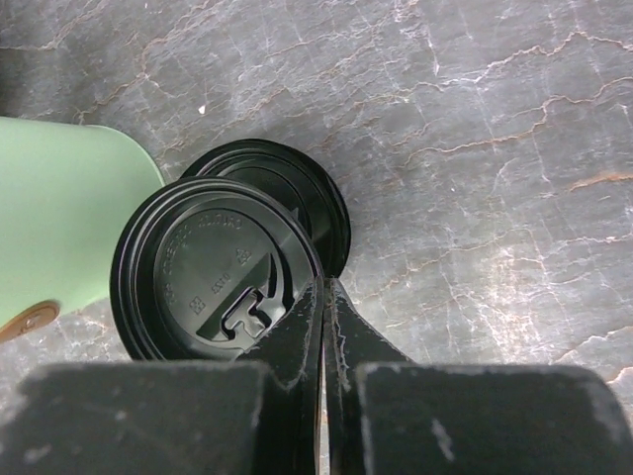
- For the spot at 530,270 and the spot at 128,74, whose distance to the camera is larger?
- Of the spot at 530,270 and the spot at 128,74, the one with the larger depth is the spot at 128,74.
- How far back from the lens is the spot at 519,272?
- From the viewpoint of this photo, the spot at 519,272 is 212 mm away.
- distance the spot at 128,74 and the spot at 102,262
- The estimated distance from the spot at 102,262 to the spot at 128,74 is 115 mm.
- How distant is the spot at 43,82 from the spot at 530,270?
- A straight line from the spot at 530,270 to the spot at 43,82 would be 307 mm long.
